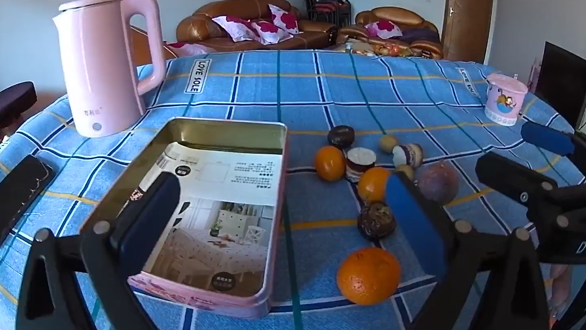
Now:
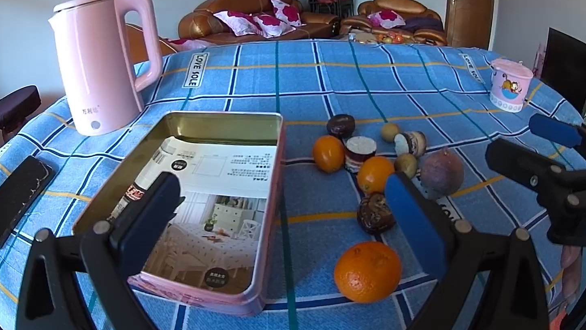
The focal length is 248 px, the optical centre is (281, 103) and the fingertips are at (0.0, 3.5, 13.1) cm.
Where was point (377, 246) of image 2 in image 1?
[377, 251]
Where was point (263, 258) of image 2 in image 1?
[272, 263]
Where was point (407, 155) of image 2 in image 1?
[404, 166]
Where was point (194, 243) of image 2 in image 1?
[200, 248]
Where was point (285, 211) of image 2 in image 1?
[288, 218]
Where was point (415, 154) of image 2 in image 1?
[412, 166]
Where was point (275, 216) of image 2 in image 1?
[280, 223]
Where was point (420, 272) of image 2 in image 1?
[418, 275]
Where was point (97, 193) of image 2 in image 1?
[103, 197]
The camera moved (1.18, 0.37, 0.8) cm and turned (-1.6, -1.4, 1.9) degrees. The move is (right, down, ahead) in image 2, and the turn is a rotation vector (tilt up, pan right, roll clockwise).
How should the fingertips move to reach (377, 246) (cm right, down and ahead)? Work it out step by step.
Match in image 1: (377, 251)
Lens distortion: too large to triangulate
Depth ~ 14.0 cm
Right of the camera ~ 6.6 cm
Down from the camera ~ 9.8 cm
Offset = (right, down, depth) - fingertips = (6.6, 9.8, 14.0) - (0.0, 3.5, 13.1) = (6.6, 6.3, 0.9) cm
Between the fingers? no
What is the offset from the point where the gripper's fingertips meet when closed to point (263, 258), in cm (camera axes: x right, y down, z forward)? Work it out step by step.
Match in image 1: (272, 263)
Lens distortion: too large to triangulate
Depth ~ 12.9 cm
Right of the camera ~ -1.1 cm
Down from the camera ~ 9.4 cm
Offset = (right, down, depth) - fingertips = (-1.1, 9.4, 12.9) - (0.0, 3.5, 13.1) = (-1.1, 5.9, -0.2) cm
Between the fingers? no
